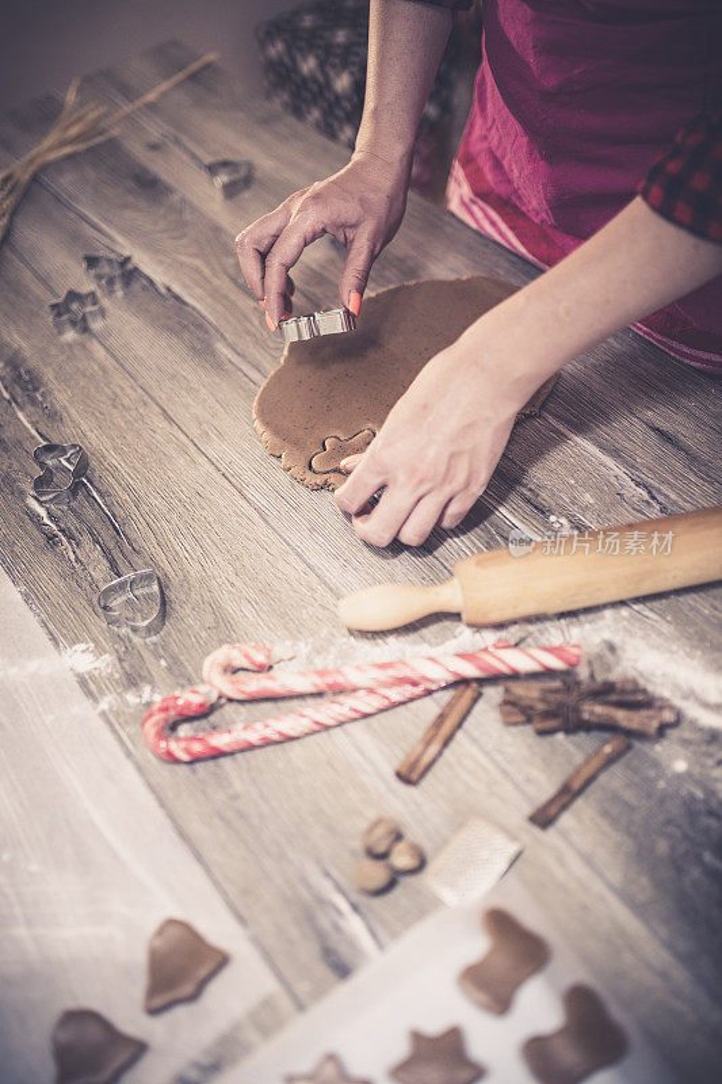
**What gripper opening do I need for the heart-shaped cookie cutter at [134, 603]?
[1] 1.1 cm
[2] 4.2 cm
[3] 2.1 cm**
2

**How long is the star-shaped cookie cutter at [317, 324] in actual size?
[1] 5.5 cm
[2] 1.3 cm
[3] 0.7 cm
[4] 2.7 cm**
1

**What's the z-distance of the star-shaped cookie cutter at [317, 324] from the camera?
[1] 93.8 cm
[2] 27.2 cm
[3] 41.1 cm
[4] 62.1 cm**
4

